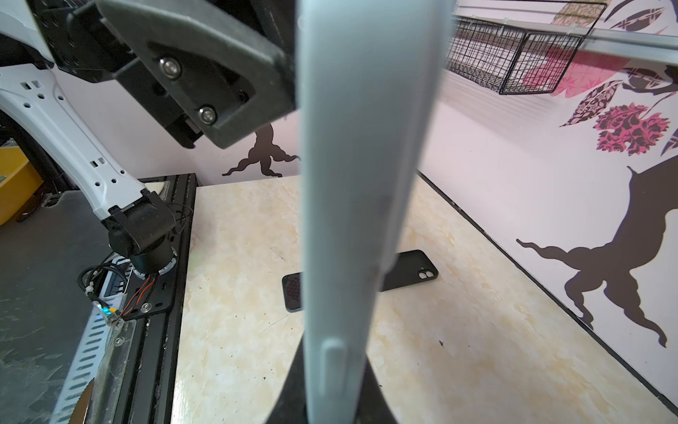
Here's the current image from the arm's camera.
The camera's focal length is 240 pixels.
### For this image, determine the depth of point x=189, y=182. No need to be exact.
67 cm

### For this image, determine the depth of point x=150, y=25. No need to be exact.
8 cm

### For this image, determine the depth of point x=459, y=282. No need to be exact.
51 cm

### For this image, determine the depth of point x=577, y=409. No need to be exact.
36 cm

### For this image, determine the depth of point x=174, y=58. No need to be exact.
9 cm

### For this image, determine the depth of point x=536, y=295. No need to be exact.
50 cm

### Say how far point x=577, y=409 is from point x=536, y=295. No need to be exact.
19 cm

